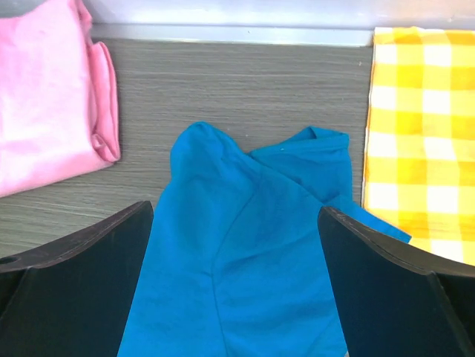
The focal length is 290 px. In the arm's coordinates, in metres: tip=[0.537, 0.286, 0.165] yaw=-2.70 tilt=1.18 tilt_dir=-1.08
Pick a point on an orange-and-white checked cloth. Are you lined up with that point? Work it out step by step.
Orange-and-white checked cloth: at (419, 158)
Going straight down, the gripper lands at: (253, 238)
Offset right in the picture ≈ 0.160 m
Offset up in the picture ≈ 0.074 m
Picture right, in the arm's axes = (cos(yaw), sin(yaw)) = (cos(-2.70), sin(-2.70)) = (-0.904, -0.427)
Picture up, in the arm's axes = (-sin(yaw), cos(yaw)) = (0.427, -0.904)
Move = offset right * picture right + offset up * picture up = 0.160 * (-0.904, -0.427) + 0.074 * (0.427, -0.904) = (-0.113, -0.135) m
Target = tip + move = (0.537, 0.286) + (-0.113, -0.135) = (0.424, 0.151) m
Distance to move = sqrt((-0.113)^2 + (-0.135)^2) = 0.176 m
Lined up (within 0.02 m)? 0.176 >= 0.02, so no
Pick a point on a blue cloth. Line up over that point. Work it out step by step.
Blue cloth: at (234, 280)
Going straight down, the gripper lands at: (253, 238)
Offset right in the picture ≈ -0.018 m
Offset up in the picture ≈ -0.038 m
Picture right, in the arm's axes = (cos(yaw), sin(yaw)) = (cos(-2.70), sin(-2.70)) = (-0.904, -0.427)
Picture up, in the arm's axes = (-sin(yaw), cos(yaw)) = (0.427, -0.904)
Move = offset right * picture right + offset up * picture up = -0.018 * (-0.904, -0.427) + (-0.038) * (0.427, -0.904) = (0.000, 0.042) m
Target = tip + move = (0.537, 0.286) + (0.000, 0.042) = (0.537, 0.328) m
Distance to move = sqrt(0.000^2 + 0.042^2) = 0.042 m
Already lined up (within 0.02 m)? 0.042 >= 0.02, so no
